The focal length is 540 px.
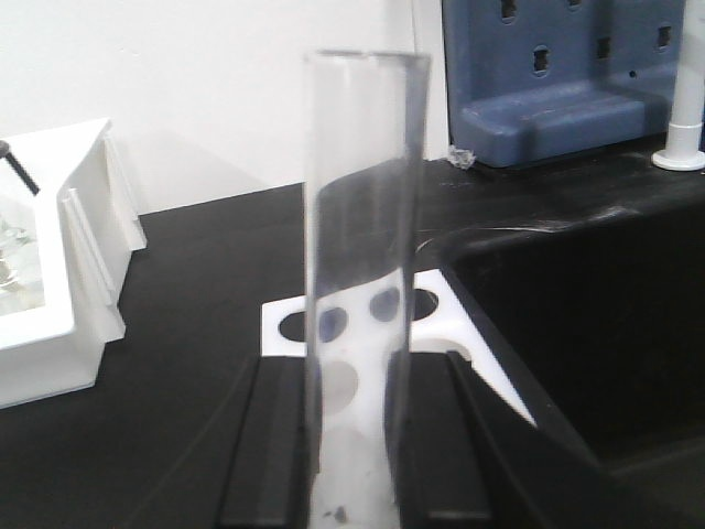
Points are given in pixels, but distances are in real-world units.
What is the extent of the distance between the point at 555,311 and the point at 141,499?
33.2 cm

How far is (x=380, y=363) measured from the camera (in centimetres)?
9.6

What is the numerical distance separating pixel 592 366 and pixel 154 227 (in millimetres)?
422

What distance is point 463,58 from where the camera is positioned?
530 millimetres

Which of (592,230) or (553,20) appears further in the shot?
(553,20)

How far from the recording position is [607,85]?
0.558m

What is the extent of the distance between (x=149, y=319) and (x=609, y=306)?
363 mm

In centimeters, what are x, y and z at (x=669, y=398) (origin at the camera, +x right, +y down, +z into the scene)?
(30.1, 14.2, 52.8)

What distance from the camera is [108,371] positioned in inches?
13.28

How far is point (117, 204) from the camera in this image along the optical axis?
448 millimetres

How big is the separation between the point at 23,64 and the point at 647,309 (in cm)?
58.2

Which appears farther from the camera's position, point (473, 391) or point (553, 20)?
point (553, 20)

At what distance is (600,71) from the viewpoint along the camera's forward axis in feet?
1.851

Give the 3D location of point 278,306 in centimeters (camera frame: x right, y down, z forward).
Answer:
(-3.2, 2.4, 22.7)

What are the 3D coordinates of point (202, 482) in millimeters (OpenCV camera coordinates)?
(-20, 31, 74)

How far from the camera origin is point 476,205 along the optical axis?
469mm

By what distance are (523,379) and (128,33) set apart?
0.443 m

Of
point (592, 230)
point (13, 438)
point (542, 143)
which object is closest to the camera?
point (13, 438)

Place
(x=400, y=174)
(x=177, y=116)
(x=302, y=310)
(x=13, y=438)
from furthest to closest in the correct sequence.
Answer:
(x=177, y=116), (x=13, y=438), (x=302, y=310), (x=400, y=174)

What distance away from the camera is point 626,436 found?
539 millimetres

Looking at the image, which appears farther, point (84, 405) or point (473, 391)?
point (84, 405)

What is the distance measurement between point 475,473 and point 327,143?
0.173 feet

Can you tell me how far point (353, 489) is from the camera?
0.105m
